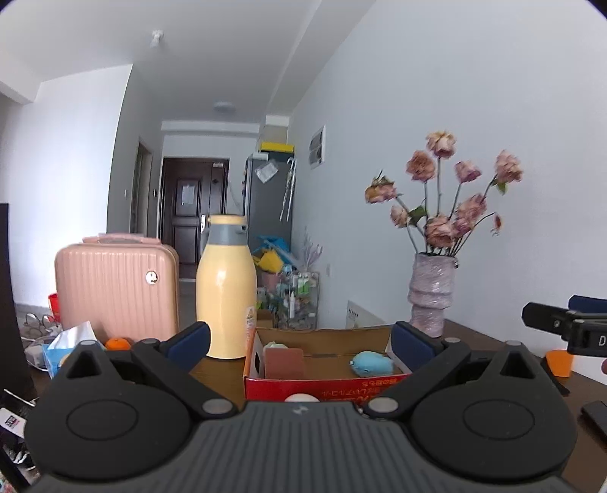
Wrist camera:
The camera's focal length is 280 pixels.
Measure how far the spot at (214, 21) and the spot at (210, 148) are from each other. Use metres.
roughly 2.957 metres
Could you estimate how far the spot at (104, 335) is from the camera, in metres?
roughly 0.503 metres
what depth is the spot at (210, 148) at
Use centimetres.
roughly 447.0 centimetres
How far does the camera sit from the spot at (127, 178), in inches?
roughly 108.9 inches
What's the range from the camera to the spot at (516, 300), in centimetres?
roughly 64.3 centimetres
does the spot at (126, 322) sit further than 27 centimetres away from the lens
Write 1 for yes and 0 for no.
1
